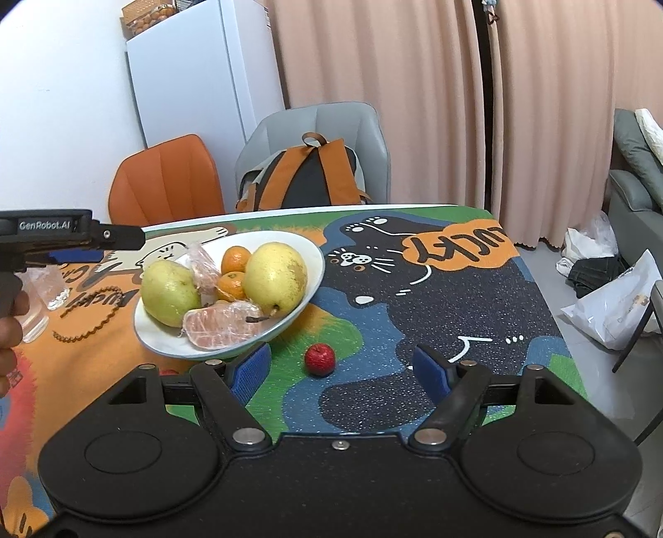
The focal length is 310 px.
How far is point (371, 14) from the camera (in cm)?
105.4
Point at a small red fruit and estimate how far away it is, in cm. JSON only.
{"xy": [320, 359], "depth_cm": 22.6}
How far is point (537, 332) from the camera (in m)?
0.232
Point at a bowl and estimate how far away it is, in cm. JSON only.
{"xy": [316, 260], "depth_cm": 30.1}
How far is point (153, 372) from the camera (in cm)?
8.0
